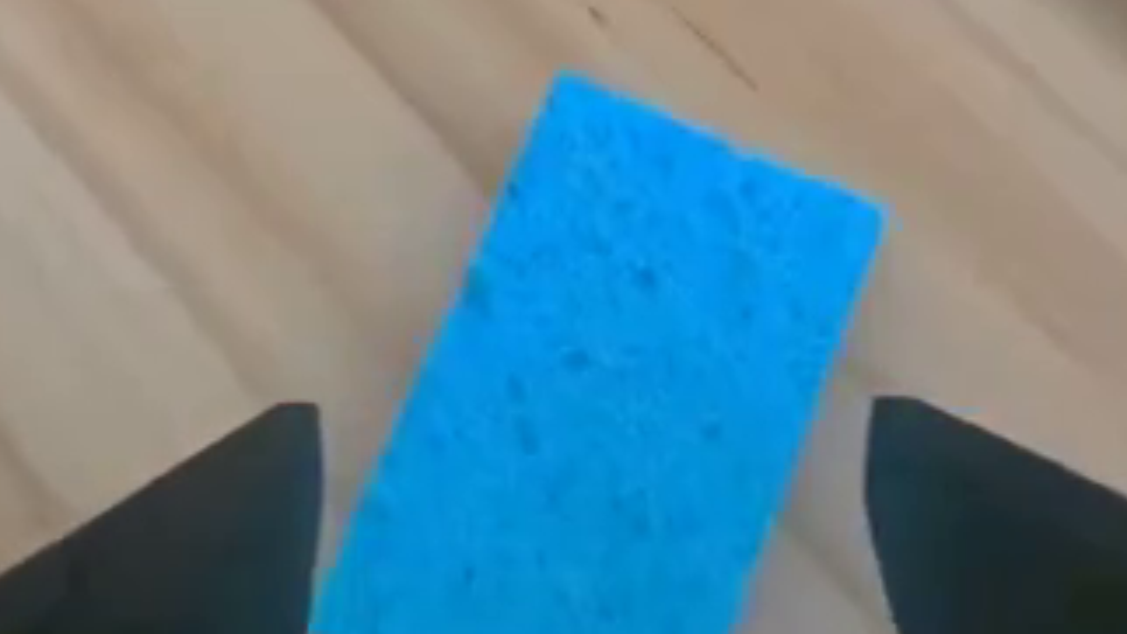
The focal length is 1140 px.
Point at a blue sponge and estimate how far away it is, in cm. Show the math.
Pixel: (607, 467)
Endpoints: (423, 354), (782, 504)
Size in pixels = √((782 − 423)² + (504 − 354)²) = 389 px
Physical size ≈ 6.2 cm
Distance from the camera = focal length × physical size ÷ size in pixels = 1140 × 6.2 ÷ 389 = 18.2 cm
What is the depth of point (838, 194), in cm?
19.2
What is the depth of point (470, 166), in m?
0.210
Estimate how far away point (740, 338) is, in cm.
18.6
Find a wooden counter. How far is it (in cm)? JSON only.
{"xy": [15, 71], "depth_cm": 21.6}
